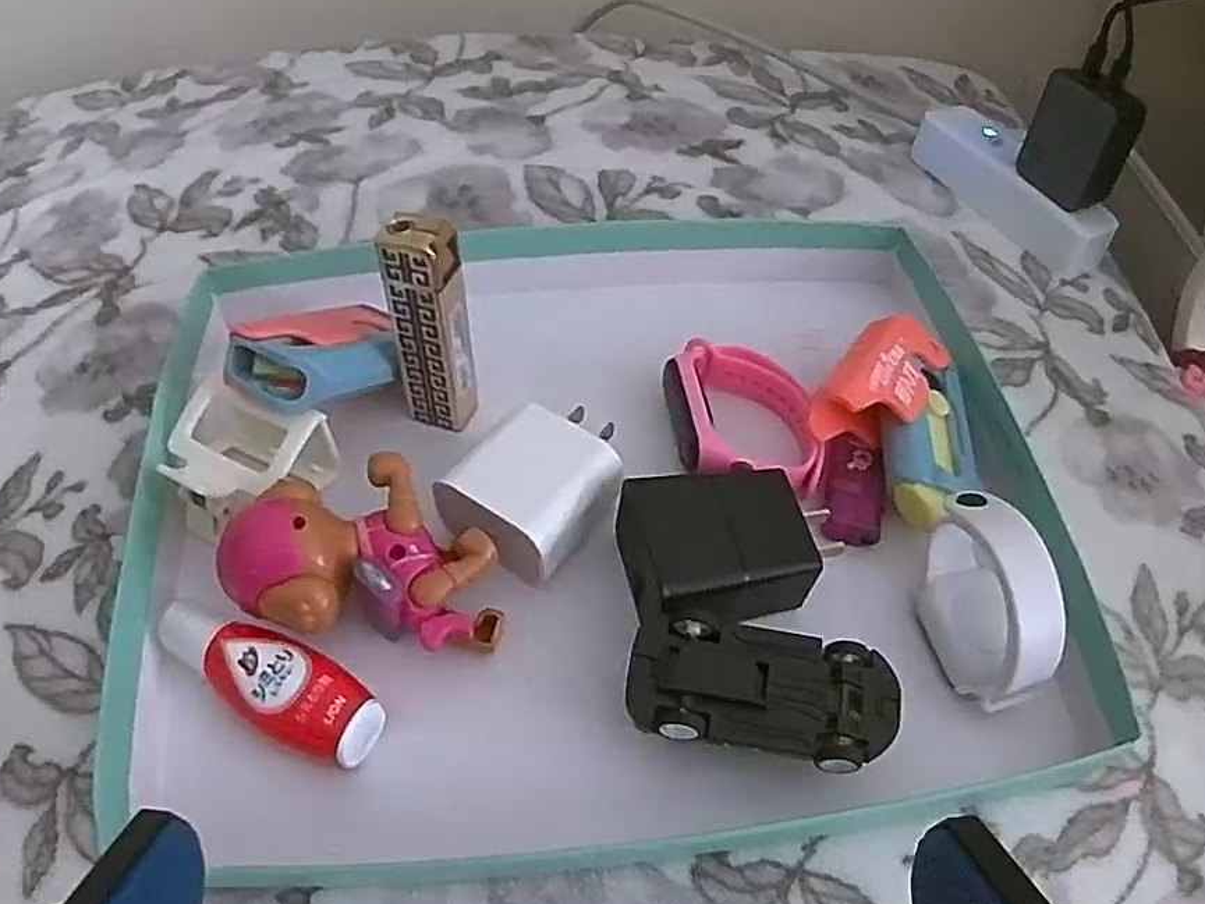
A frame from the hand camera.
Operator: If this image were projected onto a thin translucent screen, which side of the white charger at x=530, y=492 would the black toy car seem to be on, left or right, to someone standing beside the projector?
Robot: right
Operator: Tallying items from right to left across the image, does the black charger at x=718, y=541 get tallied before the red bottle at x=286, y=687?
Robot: yes
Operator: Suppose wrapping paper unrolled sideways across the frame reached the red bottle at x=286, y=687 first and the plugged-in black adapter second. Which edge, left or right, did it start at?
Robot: left
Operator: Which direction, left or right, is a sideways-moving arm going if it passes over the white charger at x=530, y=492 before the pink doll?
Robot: left
